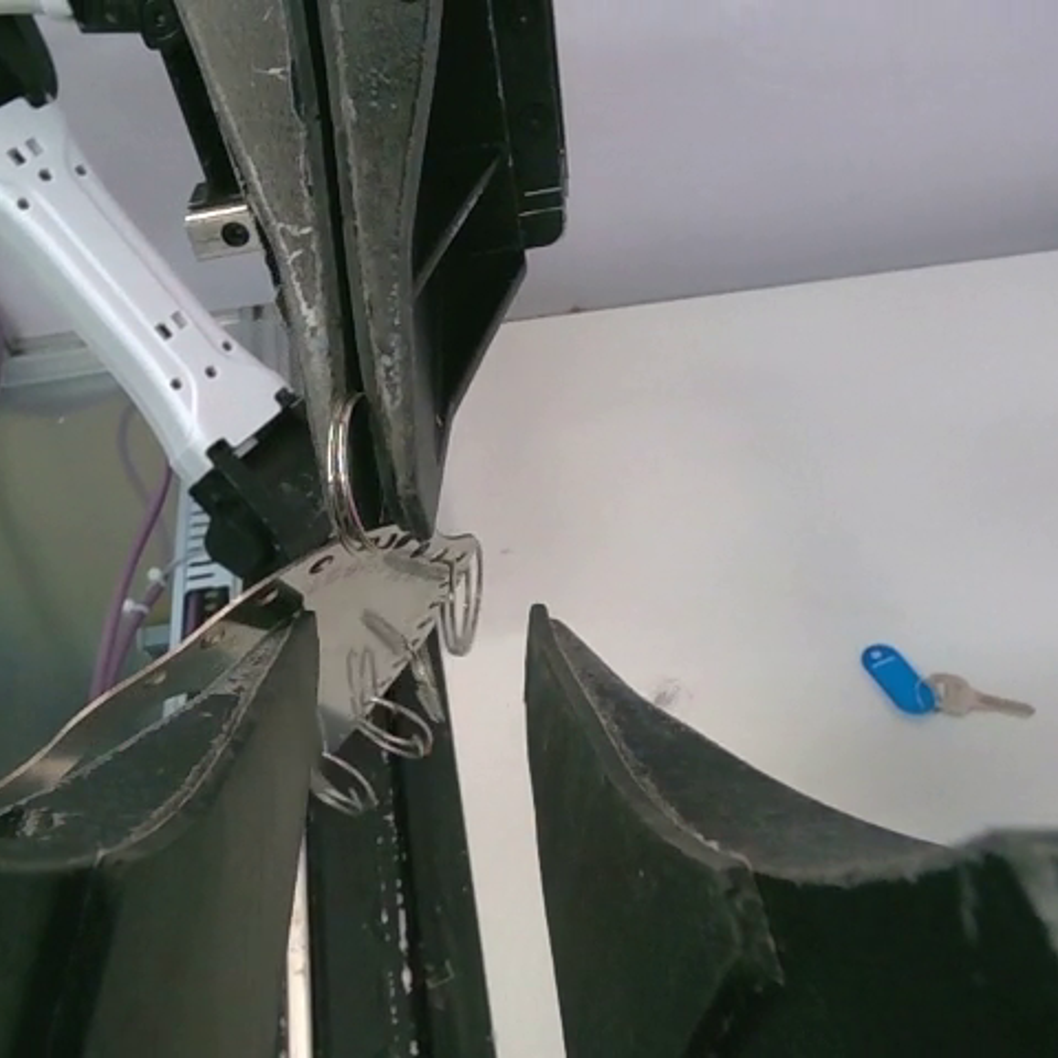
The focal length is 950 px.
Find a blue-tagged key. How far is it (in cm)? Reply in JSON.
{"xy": [882, 662], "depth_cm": 53.4}
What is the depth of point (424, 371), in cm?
14.4
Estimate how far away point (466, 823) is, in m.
0.50
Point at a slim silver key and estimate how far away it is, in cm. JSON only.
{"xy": [959, 699], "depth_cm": 52.0}
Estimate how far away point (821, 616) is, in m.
0.56
